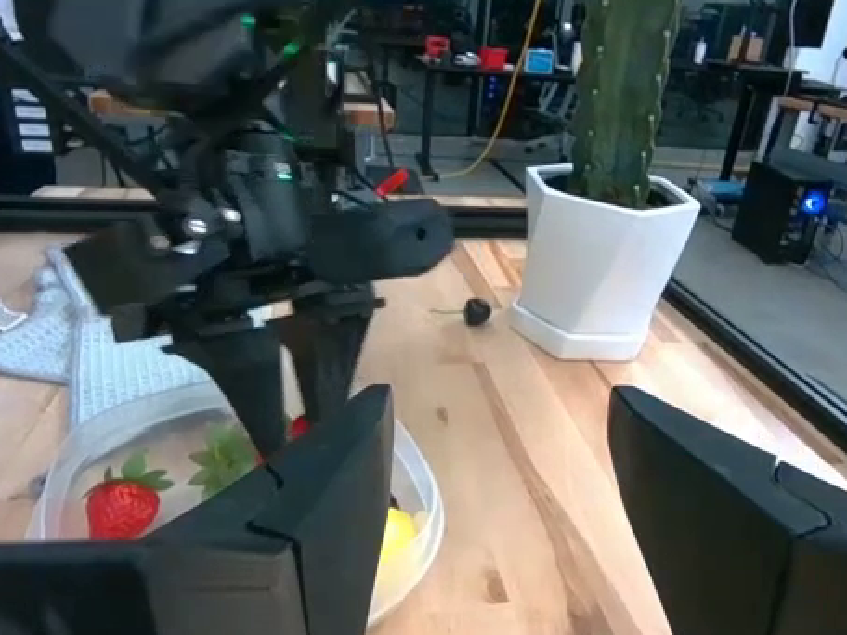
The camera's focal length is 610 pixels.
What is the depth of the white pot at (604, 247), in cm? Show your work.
True size ≈ 10.9 cm
Edge pixels: (529, 256), (668, 276)
Size in the image = √((668 − 529)² + (276 − 256)²) = 140 px
Depth = focal length × true size / size in the image = 610 × 10.9 / 140 = 47.5 cm
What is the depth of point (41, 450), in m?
0.346
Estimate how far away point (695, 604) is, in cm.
7.9
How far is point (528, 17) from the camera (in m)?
3.807
